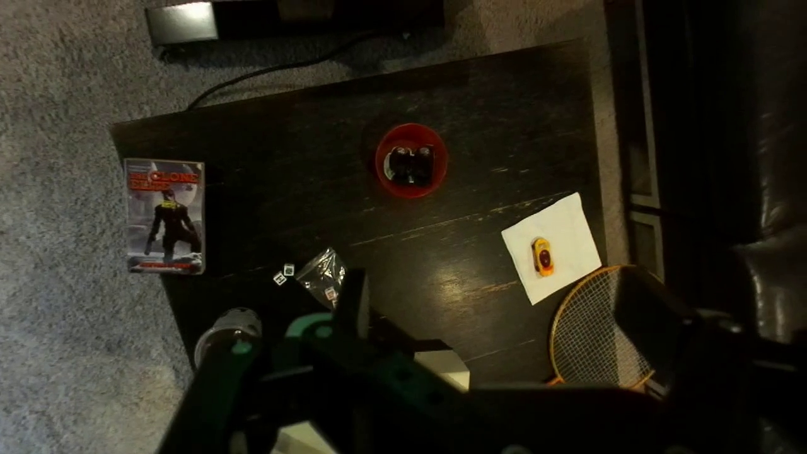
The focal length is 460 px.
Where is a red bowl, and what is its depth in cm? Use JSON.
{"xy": [410, 189], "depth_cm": 76.4}
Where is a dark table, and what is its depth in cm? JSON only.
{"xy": [284, 145], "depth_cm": 75.1}
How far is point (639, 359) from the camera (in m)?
0.96
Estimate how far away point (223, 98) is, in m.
1.06
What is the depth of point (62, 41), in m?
0.97
